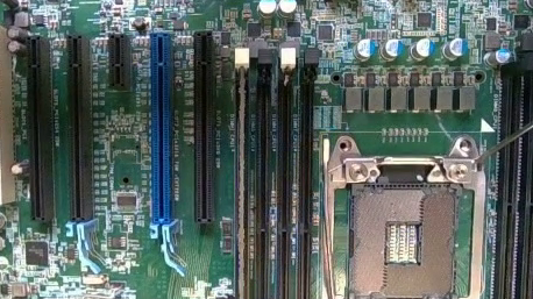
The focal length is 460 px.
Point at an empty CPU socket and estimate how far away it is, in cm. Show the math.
Position in the image: (405, 237)
Edges: (352, 243), (454, 243)
Apparent size = 454 − 352 = 102 px
Actual size ≈ 4.9 cm
Depth = focal length × actual size / apparent size = 460 × 4.9 / 102 = 22.1 cm
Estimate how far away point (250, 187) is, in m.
0.22
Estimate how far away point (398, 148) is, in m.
0.22
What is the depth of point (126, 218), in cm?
23.1
